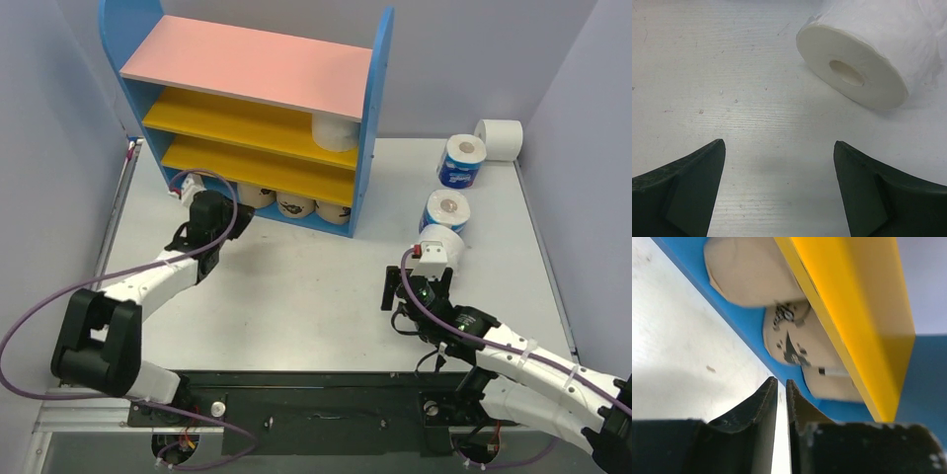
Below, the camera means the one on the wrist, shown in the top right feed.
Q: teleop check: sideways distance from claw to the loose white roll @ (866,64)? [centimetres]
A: right by 6.5 centimetres
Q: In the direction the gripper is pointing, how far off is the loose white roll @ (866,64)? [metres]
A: ~0.049 metres
